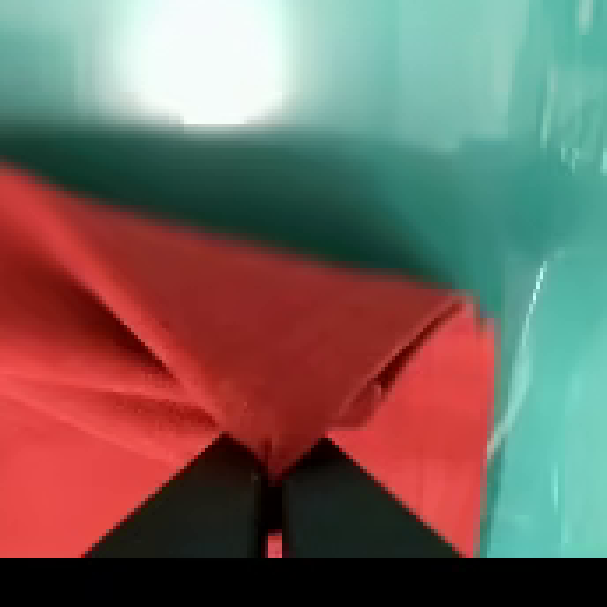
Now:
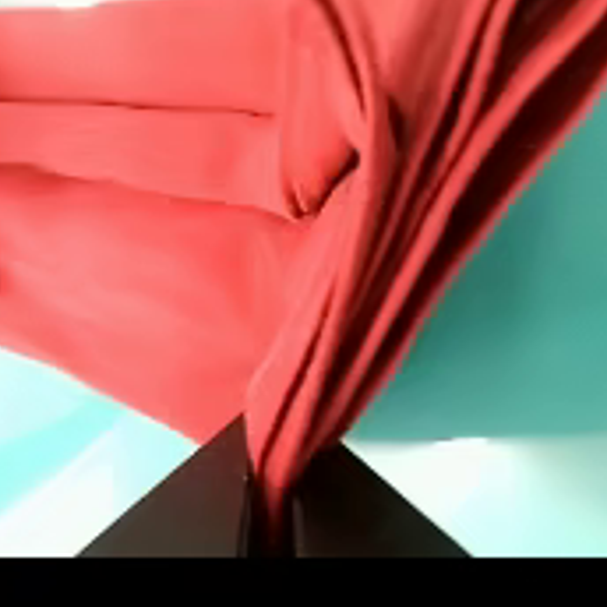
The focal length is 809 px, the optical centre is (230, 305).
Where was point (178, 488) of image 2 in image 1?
on the gripper
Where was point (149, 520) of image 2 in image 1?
on the gripper
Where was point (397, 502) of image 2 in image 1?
on the gripper
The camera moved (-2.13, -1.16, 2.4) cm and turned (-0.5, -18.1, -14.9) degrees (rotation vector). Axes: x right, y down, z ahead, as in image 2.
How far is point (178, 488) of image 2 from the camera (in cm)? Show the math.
In image 1: it moves with the camera, so can't triangulate
Depth by eye ~ 15.0 cm
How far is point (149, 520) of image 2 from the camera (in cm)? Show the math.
In image 1: it moves with the camera, so can't triangulate
Depth by eye ~ 13.8 cm
